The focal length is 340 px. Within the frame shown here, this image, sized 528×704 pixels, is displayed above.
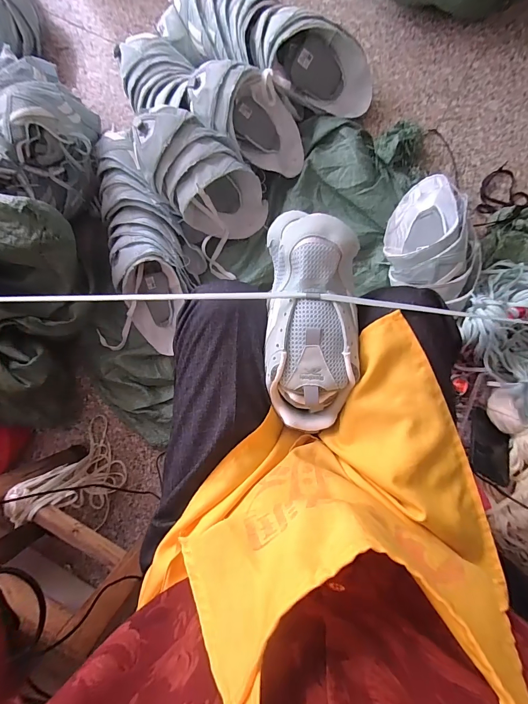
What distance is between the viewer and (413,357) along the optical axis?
1.202ft

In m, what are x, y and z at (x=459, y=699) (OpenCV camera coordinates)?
(0.107, 0.190, 0.186)

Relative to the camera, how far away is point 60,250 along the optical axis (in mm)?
663

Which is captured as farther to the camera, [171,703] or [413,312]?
[413,312]

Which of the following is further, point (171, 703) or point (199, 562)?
point (199, 562)

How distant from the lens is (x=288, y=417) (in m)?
0.402

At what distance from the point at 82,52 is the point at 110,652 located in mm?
1260

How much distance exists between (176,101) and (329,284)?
602 millimetres

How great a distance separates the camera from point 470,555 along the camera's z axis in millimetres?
345

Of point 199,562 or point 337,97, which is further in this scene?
point 337,97

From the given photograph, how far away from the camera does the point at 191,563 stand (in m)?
0.260

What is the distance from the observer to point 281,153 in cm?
80.5

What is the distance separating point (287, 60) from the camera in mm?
738

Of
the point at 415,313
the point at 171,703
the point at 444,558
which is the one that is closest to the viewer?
the point at 171,703

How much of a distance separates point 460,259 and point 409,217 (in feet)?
0.588

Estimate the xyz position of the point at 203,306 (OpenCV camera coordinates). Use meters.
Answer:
(-0.073, -0.054, 0.406)

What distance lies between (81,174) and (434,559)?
93.3 cm

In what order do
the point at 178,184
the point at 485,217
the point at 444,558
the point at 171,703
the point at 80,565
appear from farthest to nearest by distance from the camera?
the point at 80,565 → the point at 485,217 → the point at 178,184 → the point at 444,558 → the point at 171,703

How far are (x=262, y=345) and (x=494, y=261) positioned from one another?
61.9cm

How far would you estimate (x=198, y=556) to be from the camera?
0.265m

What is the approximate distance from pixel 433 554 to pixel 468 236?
60.7cm

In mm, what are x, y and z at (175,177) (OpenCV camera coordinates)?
(-172, -337, 657)

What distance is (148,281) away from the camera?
0.775 metres
